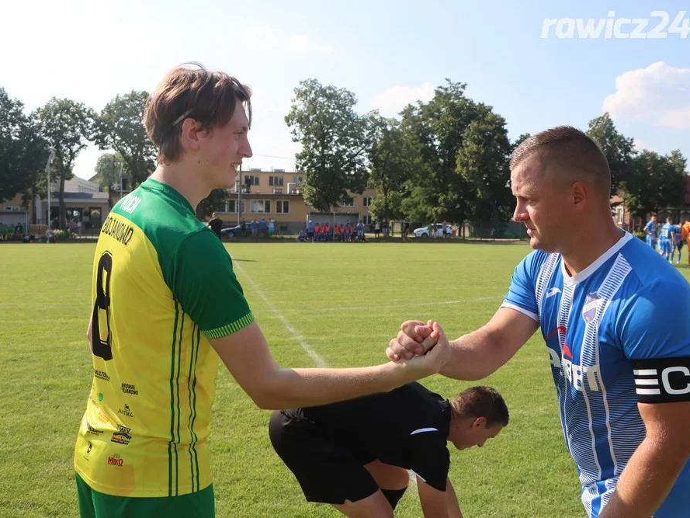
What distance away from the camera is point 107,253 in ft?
6.87

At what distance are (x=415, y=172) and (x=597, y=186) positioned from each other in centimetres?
6732

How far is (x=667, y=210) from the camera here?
7702cm

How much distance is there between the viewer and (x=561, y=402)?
252cm

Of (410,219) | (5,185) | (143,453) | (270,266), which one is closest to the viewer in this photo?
(143,453)

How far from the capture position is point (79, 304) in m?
13.5

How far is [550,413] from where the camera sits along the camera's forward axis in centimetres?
617

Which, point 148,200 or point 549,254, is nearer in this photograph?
point 148,200

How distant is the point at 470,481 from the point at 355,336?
5214 mm

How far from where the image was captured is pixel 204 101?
207cm

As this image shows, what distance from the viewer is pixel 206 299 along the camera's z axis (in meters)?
1.89

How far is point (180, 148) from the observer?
6.96 ft

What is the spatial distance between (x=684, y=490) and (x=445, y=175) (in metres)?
69.5

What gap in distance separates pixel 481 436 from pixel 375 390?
5.75 feet

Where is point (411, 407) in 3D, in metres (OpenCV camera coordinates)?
(0.37, 0.81, 3.33)

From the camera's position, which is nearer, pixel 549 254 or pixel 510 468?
pixel 549 254

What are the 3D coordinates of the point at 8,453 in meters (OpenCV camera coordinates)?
(-2.79, 1.62, 5.13)

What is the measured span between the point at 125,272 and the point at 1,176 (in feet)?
229

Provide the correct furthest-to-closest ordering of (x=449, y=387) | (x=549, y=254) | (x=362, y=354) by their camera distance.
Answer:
1. (x=362, y=354)
2. (x=449, y=387)
3. (x=549, y=254)

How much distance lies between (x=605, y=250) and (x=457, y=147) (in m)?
70.5

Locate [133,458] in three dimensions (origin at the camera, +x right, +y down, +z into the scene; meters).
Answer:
(-0.70, 0.66, 2.03)

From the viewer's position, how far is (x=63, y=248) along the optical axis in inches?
1516

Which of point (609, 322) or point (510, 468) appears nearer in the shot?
point (609, 322)
